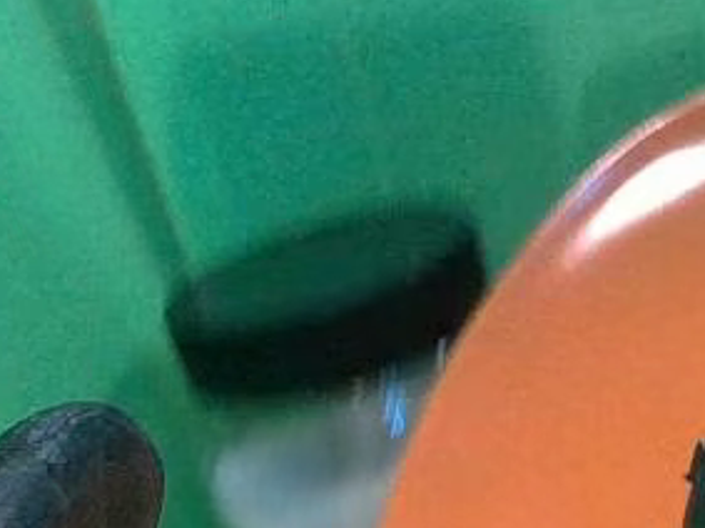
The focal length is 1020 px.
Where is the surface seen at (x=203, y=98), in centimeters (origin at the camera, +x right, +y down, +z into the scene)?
(-5.7, -6.3, 39.9)

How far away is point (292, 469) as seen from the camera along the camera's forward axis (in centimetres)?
30.7

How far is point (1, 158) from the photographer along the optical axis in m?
0.338

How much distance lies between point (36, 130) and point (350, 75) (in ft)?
0.384

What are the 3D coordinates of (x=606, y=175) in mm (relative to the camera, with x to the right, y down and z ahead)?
(56, -19, 229)

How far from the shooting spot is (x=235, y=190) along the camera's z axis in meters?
0.405

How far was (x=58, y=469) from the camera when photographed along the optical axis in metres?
0.082

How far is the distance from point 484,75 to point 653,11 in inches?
2.54

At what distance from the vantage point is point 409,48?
1.283ft

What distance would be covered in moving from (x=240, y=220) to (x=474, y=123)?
0.322 feet

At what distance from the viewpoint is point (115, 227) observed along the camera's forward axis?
38.8cm

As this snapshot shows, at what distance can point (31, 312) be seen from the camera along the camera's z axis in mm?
319

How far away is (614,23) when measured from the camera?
38.5cm

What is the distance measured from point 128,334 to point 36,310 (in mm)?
52

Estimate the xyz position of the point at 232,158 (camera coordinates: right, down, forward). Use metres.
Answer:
(-0.047, -0.040, 0.403)

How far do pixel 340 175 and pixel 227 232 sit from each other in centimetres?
5.0

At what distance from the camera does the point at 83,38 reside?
396mm

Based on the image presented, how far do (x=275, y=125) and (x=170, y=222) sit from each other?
57mm
